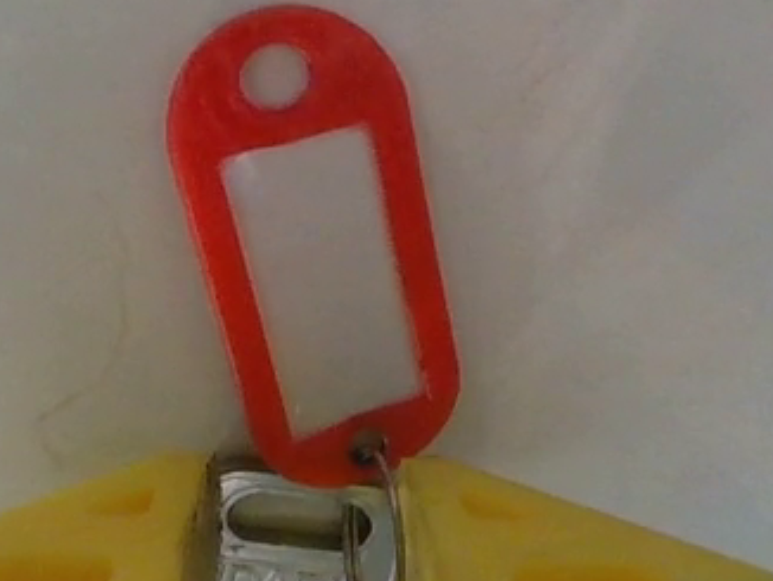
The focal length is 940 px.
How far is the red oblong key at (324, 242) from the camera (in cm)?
9.1
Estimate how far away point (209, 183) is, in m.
0.084
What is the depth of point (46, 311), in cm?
8.8
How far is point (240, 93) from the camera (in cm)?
8.2
